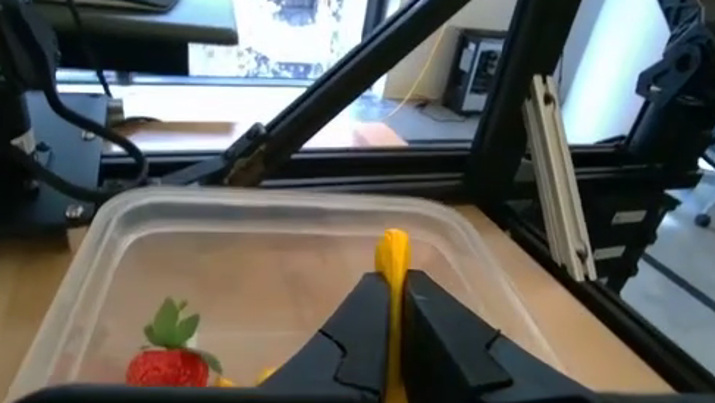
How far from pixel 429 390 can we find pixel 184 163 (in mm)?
310

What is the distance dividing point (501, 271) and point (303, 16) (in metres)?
2.962

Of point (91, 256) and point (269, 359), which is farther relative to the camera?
point (269, 359)

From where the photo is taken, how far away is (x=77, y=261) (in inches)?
6.41

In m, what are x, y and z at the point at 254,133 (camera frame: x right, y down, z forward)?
(-0.066, -0.044, 0.304)

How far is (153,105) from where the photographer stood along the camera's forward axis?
0.462 m

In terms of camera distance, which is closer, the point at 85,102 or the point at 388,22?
the point at 388,22

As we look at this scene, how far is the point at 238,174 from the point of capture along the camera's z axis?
302 mm

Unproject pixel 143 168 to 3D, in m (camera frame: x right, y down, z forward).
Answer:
(-0.140, -0.022, 0.306)

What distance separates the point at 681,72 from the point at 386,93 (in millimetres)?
2556

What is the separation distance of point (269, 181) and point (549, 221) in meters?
0.206

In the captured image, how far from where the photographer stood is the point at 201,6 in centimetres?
59.3

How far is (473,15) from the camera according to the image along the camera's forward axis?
283.9cm

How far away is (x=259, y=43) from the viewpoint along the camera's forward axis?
289.9 cm

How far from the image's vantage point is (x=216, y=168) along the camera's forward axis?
0.299 m

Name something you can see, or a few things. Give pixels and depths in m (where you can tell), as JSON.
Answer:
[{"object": "shallow clear plastic tupperware", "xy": [485, 255]}, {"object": "thin orange-yellow carrot-like stick", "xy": [392, 255], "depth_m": 0.104}, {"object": "red strawberry", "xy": [169, 364], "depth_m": 0.176}]

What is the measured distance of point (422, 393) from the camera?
0.242ft

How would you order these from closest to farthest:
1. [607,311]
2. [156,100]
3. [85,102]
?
1. [607,311]
2. [85,102]
3. [156,100]
